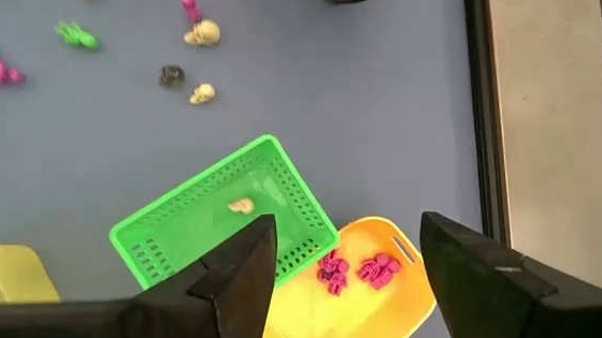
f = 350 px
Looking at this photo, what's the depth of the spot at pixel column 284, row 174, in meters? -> 0.315 m
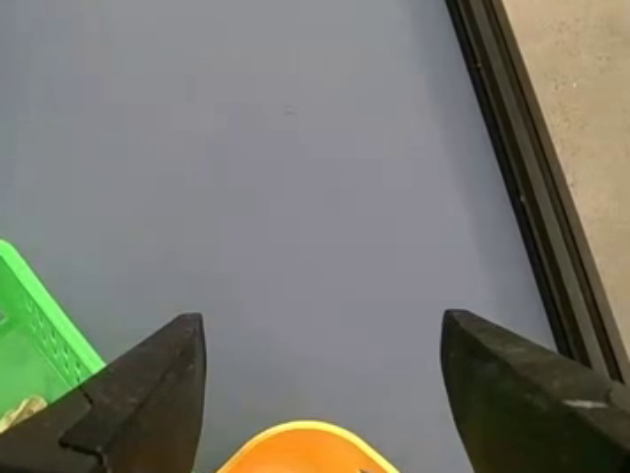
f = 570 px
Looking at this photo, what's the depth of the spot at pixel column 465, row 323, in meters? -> 0.100 m
